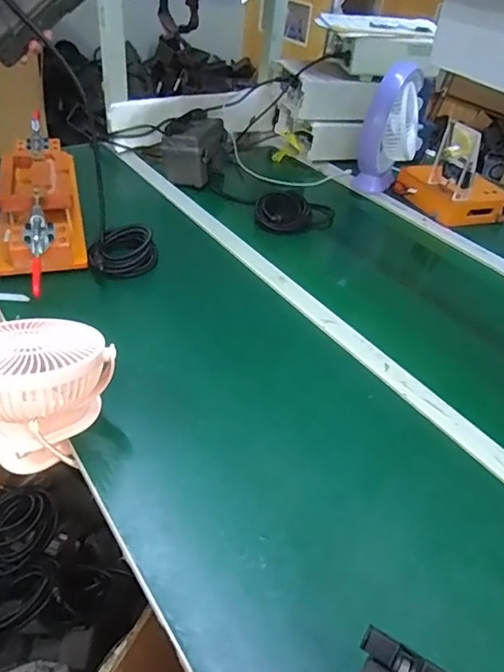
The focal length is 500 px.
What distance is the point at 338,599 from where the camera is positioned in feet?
1.538

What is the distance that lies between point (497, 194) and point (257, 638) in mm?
1037

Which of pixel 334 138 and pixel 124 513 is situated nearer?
pixel 124 513

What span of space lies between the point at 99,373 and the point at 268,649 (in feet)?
1.016

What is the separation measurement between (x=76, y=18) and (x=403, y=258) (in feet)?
5.406

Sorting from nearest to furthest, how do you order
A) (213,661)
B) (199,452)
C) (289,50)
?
(213,661), (199,452), (289,50)

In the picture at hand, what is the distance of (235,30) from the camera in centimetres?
223.1

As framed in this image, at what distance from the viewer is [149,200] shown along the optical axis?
3.816ft

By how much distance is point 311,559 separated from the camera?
1.625ft

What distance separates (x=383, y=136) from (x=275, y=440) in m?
0.797

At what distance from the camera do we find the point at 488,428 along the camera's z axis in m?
1.160

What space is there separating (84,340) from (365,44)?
1002 millimetres

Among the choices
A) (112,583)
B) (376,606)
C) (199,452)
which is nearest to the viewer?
(376,606)

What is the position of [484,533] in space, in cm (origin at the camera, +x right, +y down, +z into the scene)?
(24.7, 21.0, 53.0)

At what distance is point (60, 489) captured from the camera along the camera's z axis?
0.895 m

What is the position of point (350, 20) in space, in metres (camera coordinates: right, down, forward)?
(0.235, -0.754, 1.191)

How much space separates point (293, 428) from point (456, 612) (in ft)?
0.802

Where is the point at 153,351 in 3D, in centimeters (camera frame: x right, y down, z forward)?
(-13.6, 2.1, 68.9)

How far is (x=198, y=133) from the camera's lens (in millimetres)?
1055

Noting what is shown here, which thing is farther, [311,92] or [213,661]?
[311,92]

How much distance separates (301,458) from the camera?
57.3 centimetres

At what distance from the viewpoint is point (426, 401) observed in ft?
2.178

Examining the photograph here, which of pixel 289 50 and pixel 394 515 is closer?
pixel 394 515
